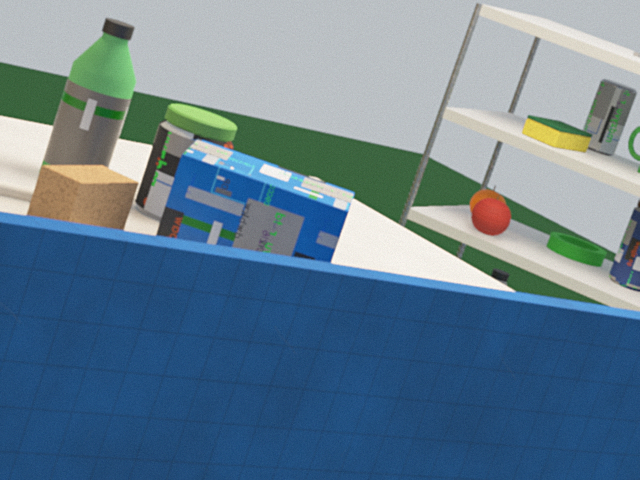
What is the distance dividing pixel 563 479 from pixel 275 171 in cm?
52.3

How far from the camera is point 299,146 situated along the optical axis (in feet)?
23.125

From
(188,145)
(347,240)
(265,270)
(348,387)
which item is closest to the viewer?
(265,270)

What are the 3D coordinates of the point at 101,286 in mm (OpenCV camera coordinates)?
(-115, 24, 958)

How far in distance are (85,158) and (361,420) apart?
28.97 inches

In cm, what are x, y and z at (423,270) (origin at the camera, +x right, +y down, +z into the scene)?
(11.2, 3.3, 196.9)

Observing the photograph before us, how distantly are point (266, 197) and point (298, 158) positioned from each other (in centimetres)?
517.4

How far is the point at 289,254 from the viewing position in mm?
1607

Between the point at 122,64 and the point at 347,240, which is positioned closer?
the point at 122,64

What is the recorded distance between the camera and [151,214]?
1.769 metres

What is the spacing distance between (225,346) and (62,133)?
0.792 m

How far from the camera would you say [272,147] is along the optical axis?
681.0 cm

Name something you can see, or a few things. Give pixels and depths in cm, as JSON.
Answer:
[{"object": "box", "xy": [83, 195], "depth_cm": 158.3}]

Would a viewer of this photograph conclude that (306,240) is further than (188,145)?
No

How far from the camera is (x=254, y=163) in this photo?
1.670m

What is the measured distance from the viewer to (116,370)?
0.984 meters

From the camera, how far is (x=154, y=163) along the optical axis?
1.767 meters

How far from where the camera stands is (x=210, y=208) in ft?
5.261
